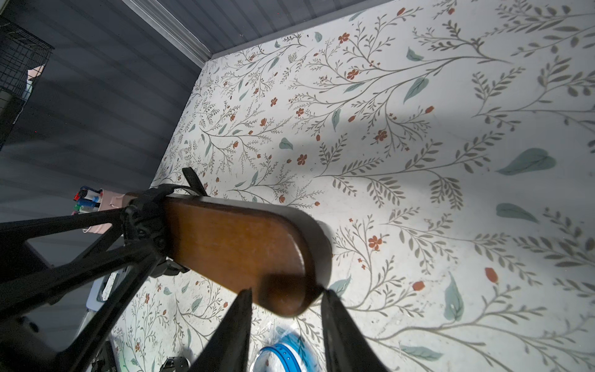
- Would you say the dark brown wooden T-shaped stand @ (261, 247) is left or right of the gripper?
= left
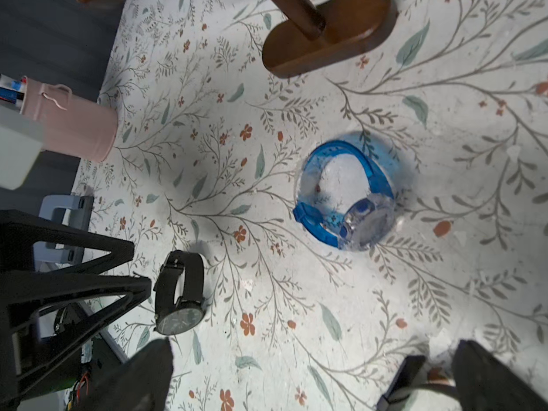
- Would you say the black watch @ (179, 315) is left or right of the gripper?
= left
